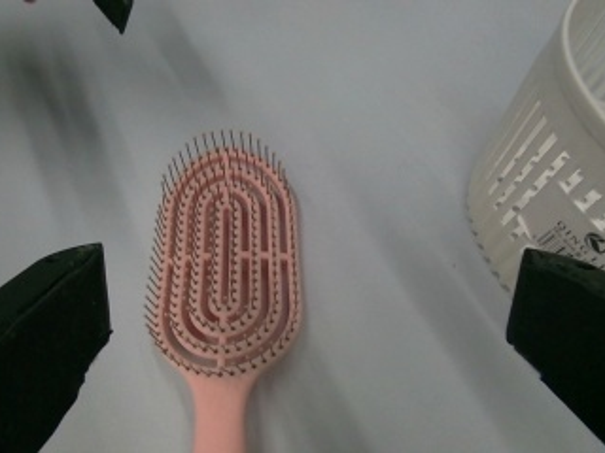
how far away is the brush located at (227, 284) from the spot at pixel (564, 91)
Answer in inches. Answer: approx. 5.9 in
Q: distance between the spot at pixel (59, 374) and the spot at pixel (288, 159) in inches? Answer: approx. 7.6 in
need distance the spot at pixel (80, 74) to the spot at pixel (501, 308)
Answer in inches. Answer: approx. 11.6 in
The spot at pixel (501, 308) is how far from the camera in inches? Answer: approx. 8.2 in
